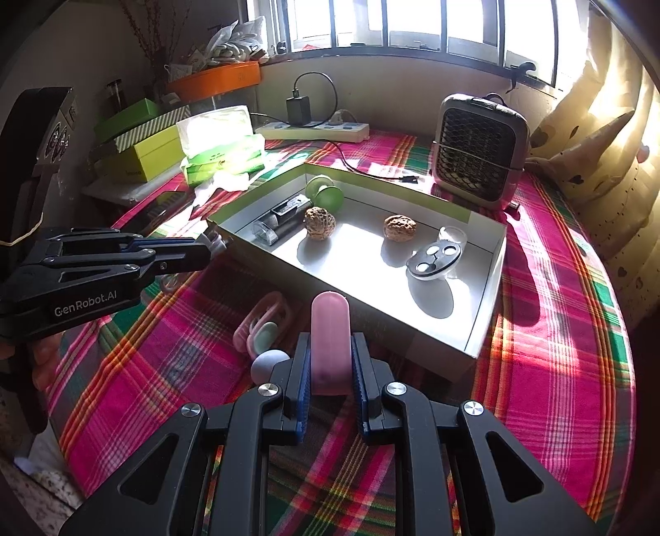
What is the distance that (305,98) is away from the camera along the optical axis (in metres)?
0.45

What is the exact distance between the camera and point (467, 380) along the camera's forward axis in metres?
0.14

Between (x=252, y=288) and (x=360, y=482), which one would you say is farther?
(x=252, y=288)

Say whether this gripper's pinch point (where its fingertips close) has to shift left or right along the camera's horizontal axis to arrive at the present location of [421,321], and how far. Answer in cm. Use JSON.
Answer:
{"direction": "right", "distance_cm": 6.5}

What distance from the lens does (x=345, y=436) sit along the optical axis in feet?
0.40

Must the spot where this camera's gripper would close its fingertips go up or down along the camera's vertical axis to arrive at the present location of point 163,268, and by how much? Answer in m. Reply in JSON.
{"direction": "up", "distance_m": 0.041}

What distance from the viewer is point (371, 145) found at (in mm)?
432

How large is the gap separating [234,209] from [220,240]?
0.08 m

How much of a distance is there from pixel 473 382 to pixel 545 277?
154 millimetres

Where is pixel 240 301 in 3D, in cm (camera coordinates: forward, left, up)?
(19.5, 7.0, -2.0)

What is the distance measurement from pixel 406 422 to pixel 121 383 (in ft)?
0.69

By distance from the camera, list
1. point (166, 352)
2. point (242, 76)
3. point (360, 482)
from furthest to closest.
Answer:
point (242, 76) → point (166, 352) → point (360, 482)

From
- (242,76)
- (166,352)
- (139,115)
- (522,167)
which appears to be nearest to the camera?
(166,352)

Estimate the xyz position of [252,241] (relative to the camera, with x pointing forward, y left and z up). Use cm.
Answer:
(24.1, 7.4, 3.5)

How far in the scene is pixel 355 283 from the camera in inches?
7.81

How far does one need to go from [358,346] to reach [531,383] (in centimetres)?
14.0

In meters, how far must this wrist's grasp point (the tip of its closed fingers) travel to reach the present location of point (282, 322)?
0.04

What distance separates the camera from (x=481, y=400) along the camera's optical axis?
12.6cm

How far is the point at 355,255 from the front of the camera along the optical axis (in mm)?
220

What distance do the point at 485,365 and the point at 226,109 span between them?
0.47 metres

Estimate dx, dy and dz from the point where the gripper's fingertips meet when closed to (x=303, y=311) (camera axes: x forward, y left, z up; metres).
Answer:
(0.056, 0.019, 0.011)

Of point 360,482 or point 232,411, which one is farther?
point 360,482

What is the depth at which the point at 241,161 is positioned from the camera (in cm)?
34.8

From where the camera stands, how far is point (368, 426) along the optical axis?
6.7cm

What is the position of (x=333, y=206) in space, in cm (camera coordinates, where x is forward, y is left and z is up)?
(25.7, -0.6, 7.3)

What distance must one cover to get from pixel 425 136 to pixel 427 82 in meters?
0.14
